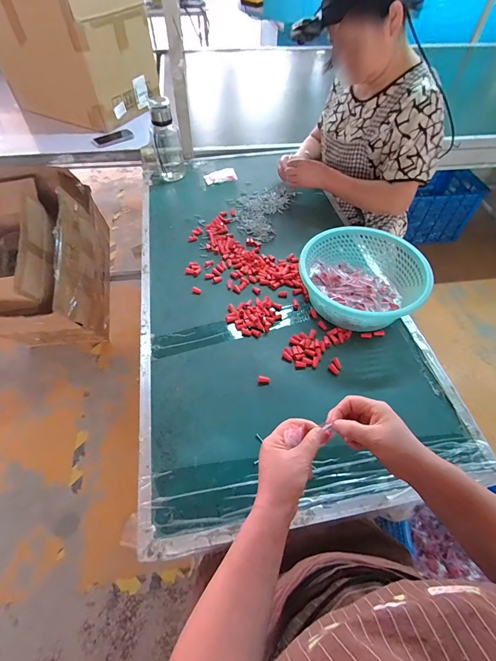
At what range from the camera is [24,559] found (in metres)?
1.079

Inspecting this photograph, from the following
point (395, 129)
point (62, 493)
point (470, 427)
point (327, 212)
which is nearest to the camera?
point (470, 427)

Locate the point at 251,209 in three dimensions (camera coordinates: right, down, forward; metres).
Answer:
(0.010, -0.371, 0.996)

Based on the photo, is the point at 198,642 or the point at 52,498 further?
the point at 52,498

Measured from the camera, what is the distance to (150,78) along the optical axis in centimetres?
141.4

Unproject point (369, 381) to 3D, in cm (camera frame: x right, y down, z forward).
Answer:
(24.7, 10.4, 66.1)

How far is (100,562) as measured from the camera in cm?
106.3

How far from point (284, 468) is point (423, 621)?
0.183 meters

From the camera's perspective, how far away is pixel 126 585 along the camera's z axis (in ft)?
3.399

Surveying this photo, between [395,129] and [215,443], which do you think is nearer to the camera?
[215,443]

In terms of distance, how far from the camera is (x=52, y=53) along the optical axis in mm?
1168

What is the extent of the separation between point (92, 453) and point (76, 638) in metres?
0.541

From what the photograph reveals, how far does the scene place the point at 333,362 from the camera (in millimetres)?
664

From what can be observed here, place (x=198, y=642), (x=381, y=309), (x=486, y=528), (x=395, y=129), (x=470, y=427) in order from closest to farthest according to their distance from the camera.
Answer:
(x=198, y=642) → (x=486, y=528) → (x=470, y=427) → (x=381, y=309) → (x=395, y=129)

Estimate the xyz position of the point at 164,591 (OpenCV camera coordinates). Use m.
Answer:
(-0.266, 0.833, 1.035)

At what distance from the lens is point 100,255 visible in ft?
4.978

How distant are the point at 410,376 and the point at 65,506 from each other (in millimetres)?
1228

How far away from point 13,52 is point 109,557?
185.3 centimetres

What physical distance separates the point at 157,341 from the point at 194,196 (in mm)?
582

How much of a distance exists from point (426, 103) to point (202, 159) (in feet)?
2.403

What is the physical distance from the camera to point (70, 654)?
0.939 m

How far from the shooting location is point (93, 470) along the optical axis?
48.38 inches

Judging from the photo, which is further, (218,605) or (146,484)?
(146,484)
